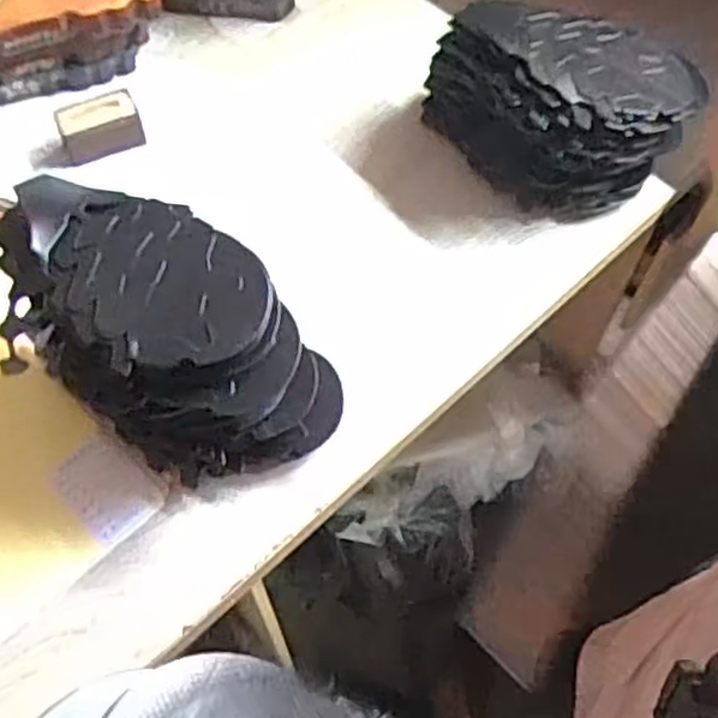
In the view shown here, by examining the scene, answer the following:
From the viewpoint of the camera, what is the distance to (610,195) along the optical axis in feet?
2.14

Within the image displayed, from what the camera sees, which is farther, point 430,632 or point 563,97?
point 430,632

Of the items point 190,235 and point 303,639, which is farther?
point 303,639

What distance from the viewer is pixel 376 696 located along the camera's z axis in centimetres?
114.6

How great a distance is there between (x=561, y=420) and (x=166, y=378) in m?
0.81

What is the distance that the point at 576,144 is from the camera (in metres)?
0.59

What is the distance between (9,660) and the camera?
0.49 m

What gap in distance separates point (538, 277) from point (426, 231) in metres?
0.43

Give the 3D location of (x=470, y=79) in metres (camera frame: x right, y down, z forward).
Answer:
(0.086, -0.216, 0.643)

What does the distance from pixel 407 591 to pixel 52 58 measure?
2.648 ft

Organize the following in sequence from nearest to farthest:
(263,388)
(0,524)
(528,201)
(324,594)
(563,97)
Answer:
(263,388)
(0,524)
(563,97)
(528,201)
(324,594)

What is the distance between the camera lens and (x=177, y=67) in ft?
2.56

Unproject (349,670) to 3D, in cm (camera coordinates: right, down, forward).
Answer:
(-1.3, 43.9, 114.4)

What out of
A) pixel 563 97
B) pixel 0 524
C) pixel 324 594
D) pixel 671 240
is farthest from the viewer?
pixel 324 594

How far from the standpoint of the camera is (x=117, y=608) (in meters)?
0.51

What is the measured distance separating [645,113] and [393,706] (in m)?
0.88

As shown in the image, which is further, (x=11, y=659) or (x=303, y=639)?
(x=303, y=639)

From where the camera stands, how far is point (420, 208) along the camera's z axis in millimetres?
679

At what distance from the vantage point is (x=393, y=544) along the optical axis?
1.13m

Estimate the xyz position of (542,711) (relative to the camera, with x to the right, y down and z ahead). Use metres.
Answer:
(0.264, 0.510, 1.180)

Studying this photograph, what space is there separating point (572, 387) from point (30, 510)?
2.725 feet

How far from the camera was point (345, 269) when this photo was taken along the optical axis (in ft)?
3.26

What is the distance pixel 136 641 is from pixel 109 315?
206mm
